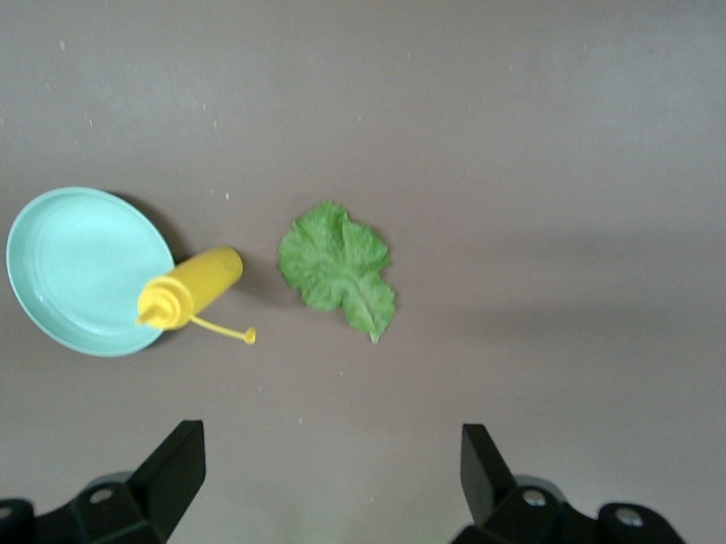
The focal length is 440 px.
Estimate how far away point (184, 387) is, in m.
0.559
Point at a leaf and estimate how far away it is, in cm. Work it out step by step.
Pixel: (334, 257)
Edges: (287, 233), (394, 298)
Size in pixels = √((394 − 287)² + (298 − 233)²) = 125 px
Physical size ≈ 14.0 cm
Distance from the camera = focal length × physical size ÷ size in pixels = 440 × 14.0 ÷ 125 = 49.3 cm
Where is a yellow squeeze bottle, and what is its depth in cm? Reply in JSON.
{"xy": [172, 299], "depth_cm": 36.5}
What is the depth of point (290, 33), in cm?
43.8
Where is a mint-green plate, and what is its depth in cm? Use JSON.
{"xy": [84, 249], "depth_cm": 50.9}
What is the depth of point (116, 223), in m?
0.497
